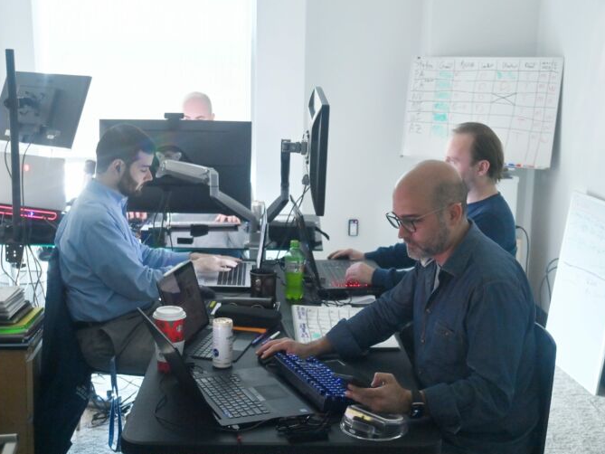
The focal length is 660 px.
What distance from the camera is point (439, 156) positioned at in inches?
169

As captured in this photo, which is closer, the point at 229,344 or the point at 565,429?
the point at 229,344

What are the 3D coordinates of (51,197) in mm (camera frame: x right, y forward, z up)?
(-1154, 3031, 135)

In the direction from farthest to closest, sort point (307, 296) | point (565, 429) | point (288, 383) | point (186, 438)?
point (565, 429)
point (307, 296)
point (288, 383)
point (186, 438)

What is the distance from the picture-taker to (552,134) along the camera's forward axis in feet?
13.1

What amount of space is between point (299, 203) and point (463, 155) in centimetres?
66

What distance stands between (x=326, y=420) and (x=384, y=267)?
57.3 inches

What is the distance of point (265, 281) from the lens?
219 cm

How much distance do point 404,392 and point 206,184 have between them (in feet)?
4.89

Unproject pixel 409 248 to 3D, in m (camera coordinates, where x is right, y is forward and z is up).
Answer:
(0.27, 1.69, -0.05)

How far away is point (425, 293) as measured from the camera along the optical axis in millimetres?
1777

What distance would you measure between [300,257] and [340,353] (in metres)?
0.58

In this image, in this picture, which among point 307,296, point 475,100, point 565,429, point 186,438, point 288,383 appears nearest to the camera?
point 186,438

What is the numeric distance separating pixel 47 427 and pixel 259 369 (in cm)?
102

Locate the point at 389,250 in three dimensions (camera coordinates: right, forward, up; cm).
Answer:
(37, 279, -10)

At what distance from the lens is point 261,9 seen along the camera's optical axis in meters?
4.23

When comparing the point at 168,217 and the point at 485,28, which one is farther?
the point at 485,28

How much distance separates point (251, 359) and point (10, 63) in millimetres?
1806

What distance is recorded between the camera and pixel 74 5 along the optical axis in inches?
169

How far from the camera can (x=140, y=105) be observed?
4.39 metres

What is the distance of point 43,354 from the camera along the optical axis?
222 centimetres

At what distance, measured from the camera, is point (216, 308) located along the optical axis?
6.48 ft

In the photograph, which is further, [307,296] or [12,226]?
[12,226]
